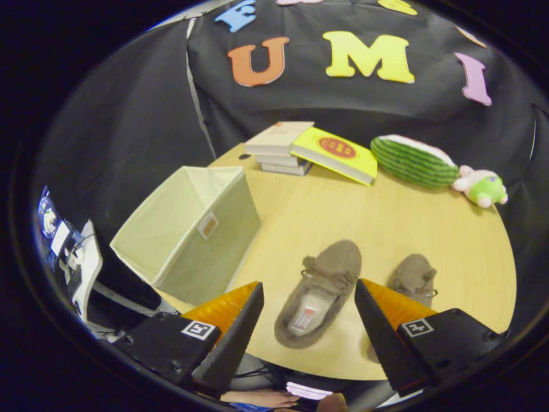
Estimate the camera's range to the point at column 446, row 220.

around 0.332 metres

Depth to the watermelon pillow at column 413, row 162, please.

around 0.412 metres

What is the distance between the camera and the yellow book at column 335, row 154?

around 0.520 metres

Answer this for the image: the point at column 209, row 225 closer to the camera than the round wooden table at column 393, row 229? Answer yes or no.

yes

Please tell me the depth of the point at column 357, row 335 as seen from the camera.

around 0.208 metres

